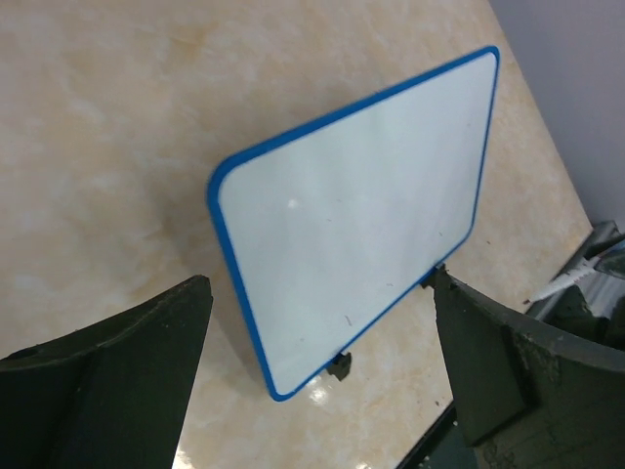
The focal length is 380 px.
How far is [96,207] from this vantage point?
0.284 meters

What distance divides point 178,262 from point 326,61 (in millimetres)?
274

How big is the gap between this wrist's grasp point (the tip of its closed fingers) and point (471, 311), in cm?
5.9

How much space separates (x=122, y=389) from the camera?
0.282 ft

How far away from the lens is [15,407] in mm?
57

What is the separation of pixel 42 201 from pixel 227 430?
8.66 inches

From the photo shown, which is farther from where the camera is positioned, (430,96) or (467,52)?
(467,52)

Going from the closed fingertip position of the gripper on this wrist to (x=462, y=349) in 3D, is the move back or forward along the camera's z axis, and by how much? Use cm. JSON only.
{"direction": "back", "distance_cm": 3.3}

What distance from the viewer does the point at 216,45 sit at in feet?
1.173

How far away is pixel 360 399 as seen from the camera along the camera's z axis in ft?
1.207

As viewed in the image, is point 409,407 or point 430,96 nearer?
point 430,96

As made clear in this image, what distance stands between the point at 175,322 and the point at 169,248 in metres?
0.204

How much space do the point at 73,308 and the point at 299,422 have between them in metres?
0.204

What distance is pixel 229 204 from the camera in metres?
0.194

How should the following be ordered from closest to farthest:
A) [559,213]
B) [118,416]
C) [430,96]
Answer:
[118,416], [430,96], [559,213]

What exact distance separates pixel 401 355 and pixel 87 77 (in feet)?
1.257

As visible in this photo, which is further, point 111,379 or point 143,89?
point 143,89

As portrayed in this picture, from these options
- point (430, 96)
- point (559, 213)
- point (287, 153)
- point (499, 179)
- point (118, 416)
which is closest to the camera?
point (118, 416)

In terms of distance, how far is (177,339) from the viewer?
117mm

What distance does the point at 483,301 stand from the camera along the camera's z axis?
11.0cm

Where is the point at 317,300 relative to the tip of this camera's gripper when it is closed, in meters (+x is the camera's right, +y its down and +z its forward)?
(-0.001, 0.029, 0.135)

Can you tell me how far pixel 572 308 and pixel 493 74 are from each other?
406 mm

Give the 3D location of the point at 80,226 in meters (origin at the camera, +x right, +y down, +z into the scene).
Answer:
(-0.173, -0.007, 0.276)

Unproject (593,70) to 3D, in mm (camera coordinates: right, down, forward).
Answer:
(450, -268, 616)

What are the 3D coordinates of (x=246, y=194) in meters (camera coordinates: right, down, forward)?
(-0.037, -0.021, 0.199)

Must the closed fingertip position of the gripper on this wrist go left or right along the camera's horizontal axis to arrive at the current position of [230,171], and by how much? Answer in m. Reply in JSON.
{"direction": "left", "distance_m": 0.043}

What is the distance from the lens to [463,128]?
0.341m
